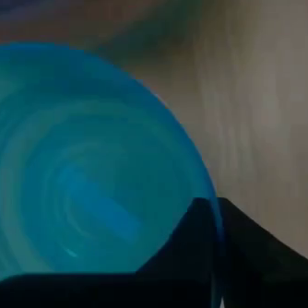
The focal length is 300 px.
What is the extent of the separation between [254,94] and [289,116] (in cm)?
2.2

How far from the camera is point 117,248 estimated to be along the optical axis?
14.3 centimetres

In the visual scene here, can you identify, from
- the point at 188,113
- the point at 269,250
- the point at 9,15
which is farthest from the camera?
the point at 9,15

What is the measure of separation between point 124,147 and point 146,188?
2.1 cm

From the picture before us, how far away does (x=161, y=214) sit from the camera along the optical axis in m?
0.137

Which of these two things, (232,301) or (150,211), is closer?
(232,301)

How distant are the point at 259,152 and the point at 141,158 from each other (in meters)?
0.062

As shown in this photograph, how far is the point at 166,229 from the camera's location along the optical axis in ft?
0.448

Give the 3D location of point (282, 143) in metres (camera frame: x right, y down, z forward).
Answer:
(0.066, -0.006, 0.147)

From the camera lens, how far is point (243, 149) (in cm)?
15.5

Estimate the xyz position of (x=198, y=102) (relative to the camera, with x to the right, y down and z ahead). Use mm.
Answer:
(25, -28, 163)

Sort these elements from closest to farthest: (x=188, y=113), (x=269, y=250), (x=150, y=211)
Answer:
(x=269, y=250) → (x=150, y=211) → (x=188, y=113)

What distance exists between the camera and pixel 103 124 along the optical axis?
140 millimetres

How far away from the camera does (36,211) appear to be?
5.94 inches

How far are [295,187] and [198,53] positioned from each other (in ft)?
0.290

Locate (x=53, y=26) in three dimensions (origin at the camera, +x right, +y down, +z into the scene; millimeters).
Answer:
(-62, -80, 196)

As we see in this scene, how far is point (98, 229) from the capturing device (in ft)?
0.477

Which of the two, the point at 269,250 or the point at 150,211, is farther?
the point at 150,211

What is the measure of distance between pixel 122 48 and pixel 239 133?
85 millimetres

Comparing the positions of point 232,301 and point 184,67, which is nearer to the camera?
point 232,301

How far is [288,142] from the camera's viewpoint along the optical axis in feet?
0.480

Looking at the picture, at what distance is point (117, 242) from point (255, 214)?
0.072m

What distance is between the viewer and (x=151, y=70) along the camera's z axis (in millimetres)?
173
